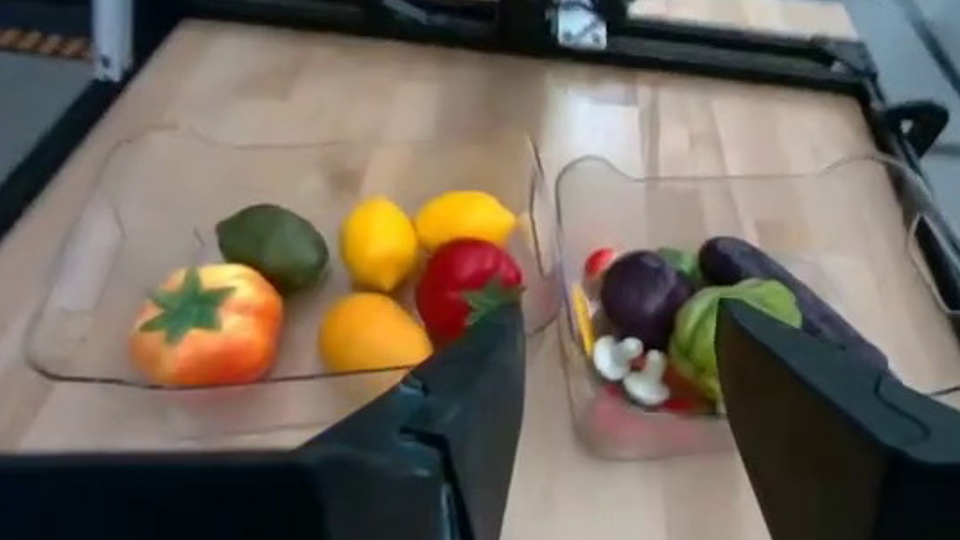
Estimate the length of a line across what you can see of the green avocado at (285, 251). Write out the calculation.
True size ≈ 7.4 cm
Endpoints: (228, 217), (323, 274)
Size in the image = √((323 − 228)² + (274 − 217)²) = 111 px
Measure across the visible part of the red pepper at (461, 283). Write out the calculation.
True size ≈ 6.6 cm
Endpoints: (418, 313), (506, 253)
Size in the image = √((506 − 418)² + (313 − 253)²) = 107 px
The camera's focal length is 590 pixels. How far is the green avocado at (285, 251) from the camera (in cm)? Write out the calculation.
Depth = focal length × true size / size in the image = 590 × 7.4 / 111 = 39.3 cm
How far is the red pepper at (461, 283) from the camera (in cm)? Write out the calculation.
Depth = focal length × true size / size in the image = 590 × 6.6 / 107 = 36.4 cm
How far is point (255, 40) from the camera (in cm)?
57.8
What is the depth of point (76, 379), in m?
0.356
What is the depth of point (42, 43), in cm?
53.2
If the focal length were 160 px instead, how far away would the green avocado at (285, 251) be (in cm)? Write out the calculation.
Depth = focal length × true size / size in the image = 160 × 7.4 / 111 = 10.7 cm
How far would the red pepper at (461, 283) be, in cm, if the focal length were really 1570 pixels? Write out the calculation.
Depth = focal length × true size / size in the image = 1570 × 6.6 / 107 = 96.8 cm
